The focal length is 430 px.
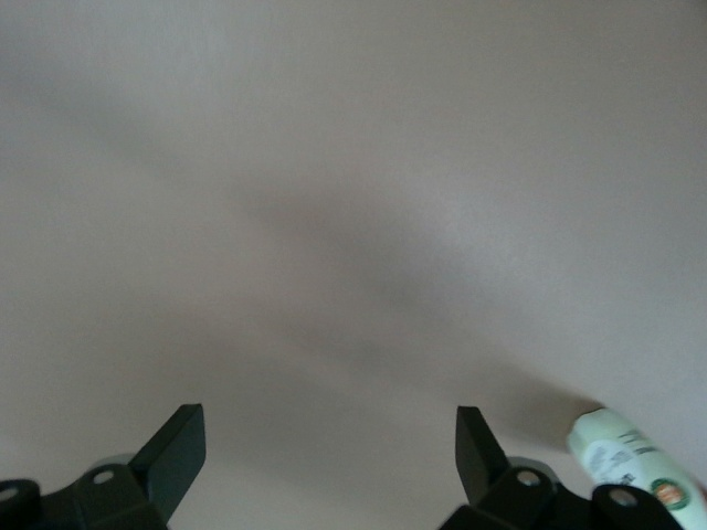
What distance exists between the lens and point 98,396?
1.242 feet

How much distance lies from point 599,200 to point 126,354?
0.455 metres

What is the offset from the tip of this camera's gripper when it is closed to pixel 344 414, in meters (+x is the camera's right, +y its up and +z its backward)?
(-0.003, -0.085, -0.269)

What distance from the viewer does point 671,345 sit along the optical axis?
0.487 m

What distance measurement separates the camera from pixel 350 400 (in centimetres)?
42.9

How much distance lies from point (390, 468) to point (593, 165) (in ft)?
1.222

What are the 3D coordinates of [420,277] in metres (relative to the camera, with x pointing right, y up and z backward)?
(0.059, -0.007, -0.398)

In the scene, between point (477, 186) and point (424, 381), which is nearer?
point (477, 186)

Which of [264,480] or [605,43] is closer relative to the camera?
[605,43]

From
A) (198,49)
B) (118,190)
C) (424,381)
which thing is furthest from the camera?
(424,381)

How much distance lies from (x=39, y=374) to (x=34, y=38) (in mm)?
262

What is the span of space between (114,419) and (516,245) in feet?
1.332

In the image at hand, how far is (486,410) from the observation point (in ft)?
1.534

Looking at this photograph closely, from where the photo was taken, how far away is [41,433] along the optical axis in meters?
0.379

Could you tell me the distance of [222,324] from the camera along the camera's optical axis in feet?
1.236

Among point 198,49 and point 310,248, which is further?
point 310,248

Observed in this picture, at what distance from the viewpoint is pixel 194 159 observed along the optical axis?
32.8 centimetres

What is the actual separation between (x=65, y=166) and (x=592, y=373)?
54.4cm

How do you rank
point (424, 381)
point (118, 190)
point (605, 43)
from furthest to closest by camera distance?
point (424, 381) > point (605, 43) > point (118, 190)

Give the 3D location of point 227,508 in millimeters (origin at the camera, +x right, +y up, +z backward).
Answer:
(-137, -251, -446)

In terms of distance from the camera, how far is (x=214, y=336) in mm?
379

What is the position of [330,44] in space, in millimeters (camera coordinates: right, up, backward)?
(-20, 168, -318)

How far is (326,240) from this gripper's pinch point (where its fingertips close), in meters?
0.223

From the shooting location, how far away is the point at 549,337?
1.475ft

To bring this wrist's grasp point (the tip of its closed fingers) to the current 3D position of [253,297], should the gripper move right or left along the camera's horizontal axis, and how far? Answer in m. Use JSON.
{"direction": "left", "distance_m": 0.080}

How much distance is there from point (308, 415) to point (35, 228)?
0.284 m

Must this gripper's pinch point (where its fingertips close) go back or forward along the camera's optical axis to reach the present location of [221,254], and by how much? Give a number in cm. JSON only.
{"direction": "forward", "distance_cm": 19.2}
